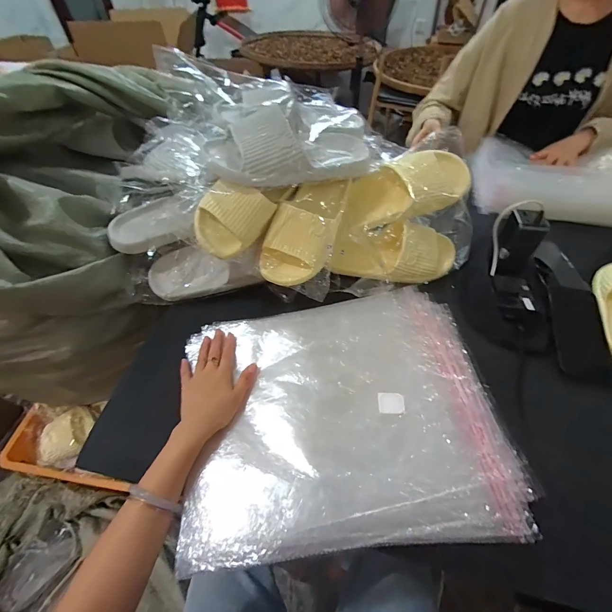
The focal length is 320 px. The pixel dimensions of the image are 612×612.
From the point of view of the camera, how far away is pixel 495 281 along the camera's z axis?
0.57 meters

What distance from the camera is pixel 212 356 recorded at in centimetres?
48.9

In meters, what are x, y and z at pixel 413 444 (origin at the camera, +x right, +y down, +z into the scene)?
(0.135, 0.173, 0.399)

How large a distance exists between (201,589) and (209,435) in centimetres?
32.7

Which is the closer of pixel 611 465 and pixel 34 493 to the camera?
pixel 611 465

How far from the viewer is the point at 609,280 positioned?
1.913ft

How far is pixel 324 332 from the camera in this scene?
50.5 centimetres

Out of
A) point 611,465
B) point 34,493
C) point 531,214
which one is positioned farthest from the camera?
point 34,493

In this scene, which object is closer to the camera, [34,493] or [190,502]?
[190,502]

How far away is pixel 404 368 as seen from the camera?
1.522ft

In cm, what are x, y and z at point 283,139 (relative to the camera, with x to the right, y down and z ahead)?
(-3.3, -24.9, 47.5)

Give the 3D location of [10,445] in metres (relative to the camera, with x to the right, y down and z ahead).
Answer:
(-0.751, 0.353, 0.810)

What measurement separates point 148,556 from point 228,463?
0.12m

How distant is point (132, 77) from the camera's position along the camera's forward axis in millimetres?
767

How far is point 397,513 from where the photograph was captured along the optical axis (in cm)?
35.1

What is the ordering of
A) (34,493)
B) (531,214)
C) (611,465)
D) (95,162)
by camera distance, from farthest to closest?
(95,162)
(34,493)
(531,214)
(611,465)

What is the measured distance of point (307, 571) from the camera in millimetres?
936

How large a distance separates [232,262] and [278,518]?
14.66 inches

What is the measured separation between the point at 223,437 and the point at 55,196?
0.47 m

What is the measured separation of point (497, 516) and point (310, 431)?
8.86 inches

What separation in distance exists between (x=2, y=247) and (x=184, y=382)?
0.34 m

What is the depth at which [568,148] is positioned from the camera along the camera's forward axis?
94.1cm

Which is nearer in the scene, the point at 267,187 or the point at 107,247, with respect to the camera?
the point at 267,187
